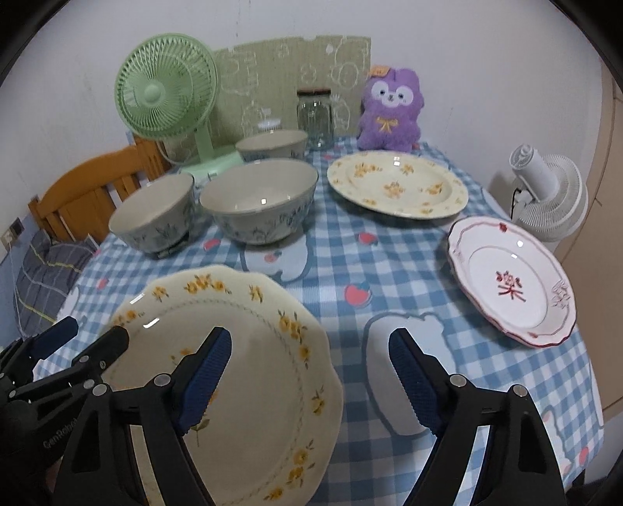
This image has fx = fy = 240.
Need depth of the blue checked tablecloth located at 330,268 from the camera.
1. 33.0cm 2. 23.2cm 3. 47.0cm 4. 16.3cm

2.

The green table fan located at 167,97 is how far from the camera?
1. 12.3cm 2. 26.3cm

2.

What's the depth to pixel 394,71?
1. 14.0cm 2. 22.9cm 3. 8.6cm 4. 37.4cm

4.

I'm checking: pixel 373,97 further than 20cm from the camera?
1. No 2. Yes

2.

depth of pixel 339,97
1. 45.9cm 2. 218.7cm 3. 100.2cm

1.

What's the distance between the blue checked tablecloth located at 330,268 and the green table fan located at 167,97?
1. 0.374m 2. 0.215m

1.

